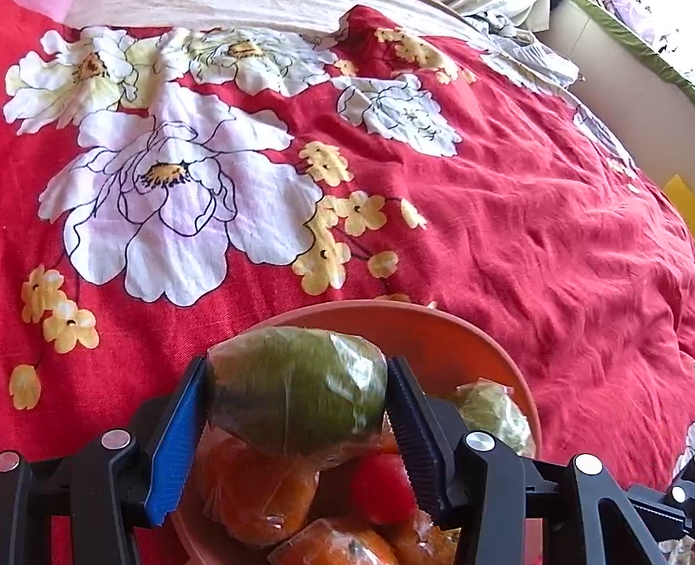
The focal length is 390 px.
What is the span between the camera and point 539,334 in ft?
0.65

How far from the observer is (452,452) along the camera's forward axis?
7.9 cm

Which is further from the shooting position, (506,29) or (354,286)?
(506,29)

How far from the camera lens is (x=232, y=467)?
0.354 ft

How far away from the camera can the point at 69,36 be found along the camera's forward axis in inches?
8.87

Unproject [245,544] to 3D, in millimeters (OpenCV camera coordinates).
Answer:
(-31, 89, 105)

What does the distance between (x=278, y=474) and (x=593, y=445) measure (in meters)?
0.17

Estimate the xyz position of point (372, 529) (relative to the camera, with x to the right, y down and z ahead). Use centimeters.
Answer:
(1.1, 8.5, 11.4)

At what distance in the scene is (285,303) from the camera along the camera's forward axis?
6.49 inches

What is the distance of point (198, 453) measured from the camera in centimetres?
11.7

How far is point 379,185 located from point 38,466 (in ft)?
0.65

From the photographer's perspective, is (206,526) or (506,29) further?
(506,29)

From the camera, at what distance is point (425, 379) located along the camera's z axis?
0.17 m

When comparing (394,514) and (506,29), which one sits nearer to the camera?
(394,514)

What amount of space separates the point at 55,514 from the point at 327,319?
0.377ft

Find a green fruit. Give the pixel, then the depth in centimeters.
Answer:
[296, 393], 9.7 centimeters

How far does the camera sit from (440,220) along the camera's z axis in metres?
0.21

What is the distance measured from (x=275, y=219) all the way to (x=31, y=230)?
0.12 metres
